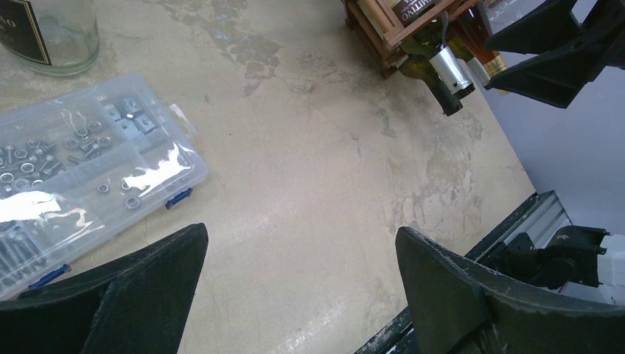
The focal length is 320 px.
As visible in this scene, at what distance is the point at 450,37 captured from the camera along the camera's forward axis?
0.59m

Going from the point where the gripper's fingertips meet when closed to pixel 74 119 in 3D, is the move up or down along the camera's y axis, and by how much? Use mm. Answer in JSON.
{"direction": "up", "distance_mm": 79}

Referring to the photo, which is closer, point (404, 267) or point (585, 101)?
point (404, 267)

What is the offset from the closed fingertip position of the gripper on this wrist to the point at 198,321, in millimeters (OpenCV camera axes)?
(-114, 122, 176)

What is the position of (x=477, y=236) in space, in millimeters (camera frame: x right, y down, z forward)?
(294, 106, 576)

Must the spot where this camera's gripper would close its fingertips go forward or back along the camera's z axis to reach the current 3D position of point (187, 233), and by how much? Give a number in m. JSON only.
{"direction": "back", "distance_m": 0.022}

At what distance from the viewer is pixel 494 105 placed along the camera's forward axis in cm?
78.5

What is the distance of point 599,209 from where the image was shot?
0.69 meters

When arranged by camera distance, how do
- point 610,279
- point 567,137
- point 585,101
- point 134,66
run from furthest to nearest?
point 567,137
point 585,101
point 610,279
point 134,66

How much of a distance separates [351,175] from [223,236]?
209mm

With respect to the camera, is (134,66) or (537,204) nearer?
(134,66)

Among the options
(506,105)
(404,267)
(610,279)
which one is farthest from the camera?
(506,105)

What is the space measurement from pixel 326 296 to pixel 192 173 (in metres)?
0.22

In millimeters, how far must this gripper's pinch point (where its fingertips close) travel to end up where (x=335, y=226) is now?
295

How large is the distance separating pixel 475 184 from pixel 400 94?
0.23 m

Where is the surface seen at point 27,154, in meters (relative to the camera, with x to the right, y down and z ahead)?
(-0.264, -0.022, 0.287)

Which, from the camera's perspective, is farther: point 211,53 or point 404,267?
point 211,53

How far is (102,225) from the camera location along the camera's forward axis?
0.28m

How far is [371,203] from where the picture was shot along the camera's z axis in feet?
1.58

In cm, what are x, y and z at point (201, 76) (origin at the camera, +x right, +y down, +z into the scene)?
(-15.1, -13.4, 41.5)

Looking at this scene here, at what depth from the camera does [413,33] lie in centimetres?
37.7

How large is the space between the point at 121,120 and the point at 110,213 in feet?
0.31

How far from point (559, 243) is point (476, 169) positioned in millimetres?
202

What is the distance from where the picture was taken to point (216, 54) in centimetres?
43.7

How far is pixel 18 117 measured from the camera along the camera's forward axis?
285 millimetres

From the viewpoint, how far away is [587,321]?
0.147ft

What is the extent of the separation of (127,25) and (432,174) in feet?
1.68
